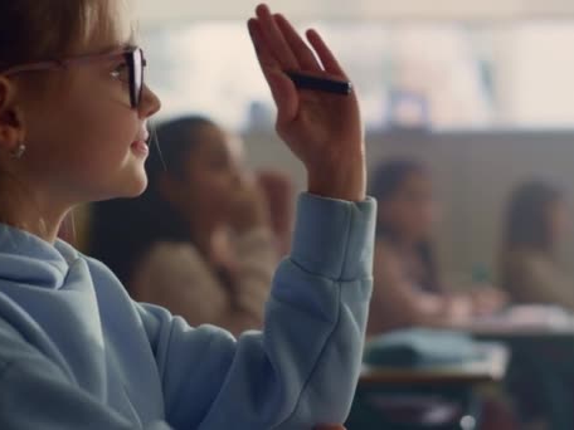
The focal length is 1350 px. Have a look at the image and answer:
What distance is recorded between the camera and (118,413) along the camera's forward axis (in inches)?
39.4

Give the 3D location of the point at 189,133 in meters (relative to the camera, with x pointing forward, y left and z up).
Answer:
(3.56, 0.26, 0.22)

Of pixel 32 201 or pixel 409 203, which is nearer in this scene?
pixel 32 201

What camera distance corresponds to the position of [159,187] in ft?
11.9

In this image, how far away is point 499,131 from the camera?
20.0 ft

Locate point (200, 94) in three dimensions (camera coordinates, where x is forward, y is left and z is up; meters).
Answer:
(6.20, 0.40, 0.55)

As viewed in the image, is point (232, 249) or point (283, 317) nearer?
point (283, 317)

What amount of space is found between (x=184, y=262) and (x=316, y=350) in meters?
2.42

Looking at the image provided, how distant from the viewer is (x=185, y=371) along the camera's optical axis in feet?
3.98

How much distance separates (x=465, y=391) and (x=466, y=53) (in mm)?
3170

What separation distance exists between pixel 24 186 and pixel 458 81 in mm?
5520

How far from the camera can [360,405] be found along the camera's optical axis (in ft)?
12.3

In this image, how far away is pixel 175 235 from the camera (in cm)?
361

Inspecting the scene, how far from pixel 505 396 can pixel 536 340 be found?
690 mm

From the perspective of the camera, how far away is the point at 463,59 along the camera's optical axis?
6.53 meters

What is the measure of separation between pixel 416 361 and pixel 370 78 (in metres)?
3.02

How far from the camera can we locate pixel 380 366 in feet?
11.8

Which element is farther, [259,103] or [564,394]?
[259,103]

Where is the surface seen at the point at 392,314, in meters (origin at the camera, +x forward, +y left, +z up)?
(4.74, -0.37, -0.35)

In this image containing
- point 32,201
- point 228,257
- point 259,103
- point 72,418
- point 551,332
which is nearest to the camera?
point 72,418

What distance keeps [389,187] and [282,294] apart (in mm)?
4093

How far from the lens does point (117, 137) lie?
1125 millimetres

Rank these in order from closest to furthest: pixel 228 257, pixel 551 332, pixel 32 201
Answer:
pixel 32 201
pixel 228 257
pixel 551 332
